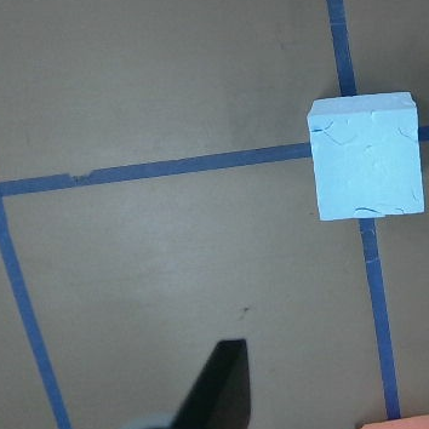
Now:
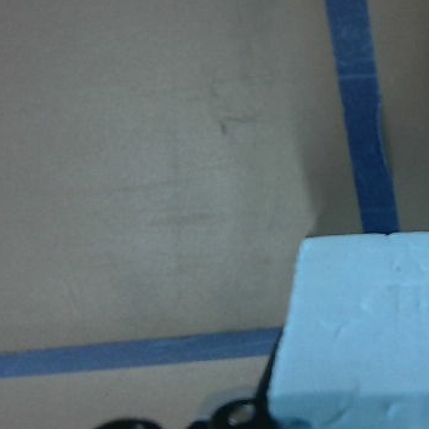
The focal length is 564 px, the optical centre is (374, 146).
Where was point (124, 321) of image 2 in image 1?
[230, 142]
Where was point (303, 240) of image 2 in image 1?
[313, 101]
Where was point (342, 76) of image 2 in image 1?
[332, 24]
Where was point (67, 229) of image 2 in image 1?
[209, 94]
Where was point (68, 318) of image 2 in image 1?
[203, 140]
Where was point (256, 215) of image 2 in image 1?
[294, 86]
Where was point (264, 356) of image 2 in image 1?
[295, 159]
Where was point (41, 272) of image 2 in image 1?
[194, 116]
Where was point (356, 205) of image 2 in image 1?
[338, 81]
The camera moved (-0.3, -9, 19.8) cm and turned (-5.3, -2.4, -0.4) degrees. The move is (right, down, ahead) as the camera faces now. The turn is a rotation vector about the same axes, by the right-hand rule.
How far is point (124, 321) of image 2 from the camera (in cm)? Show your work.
Match in image 1: (230, 142)
Lens distortion: small
Without the rotation = (230, 142) rotated by (5.3, 2.4, 0.4) degrees = (254, 89)
Disparity in y = 89 − 321 = -232 px
Pixels from centre = 89 − 146 = -57 px
Depth = (focal length × move down − pixels from centre × move ahead) / disparity = (564 × (-9) − (-57) × 19.8) / (-232) = (-5076 − (-1128.6)) / (-232) = -3947.4 / (-232) = 17.0 cm
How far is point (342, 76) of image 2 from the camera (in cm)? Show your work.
Match in image 1: (332, 24)
Lens distortion: small
Without the rotation = (332, 24) rotated by (5.3, 2.4, 0.4) degrees = (356, -32)
Disparity in y = -32 − 76 = -108 px
Pixels from centre = -32 − 146 = -178 px
Depth = (focal length × move down − pixels from centre × move ahead) / disparity = (564 × (-9) − (-178) × 19.8) / (-108) = (-5076 − (-3524.4)) / (-108) = -1551.6 / (-108) = 14.4 cm
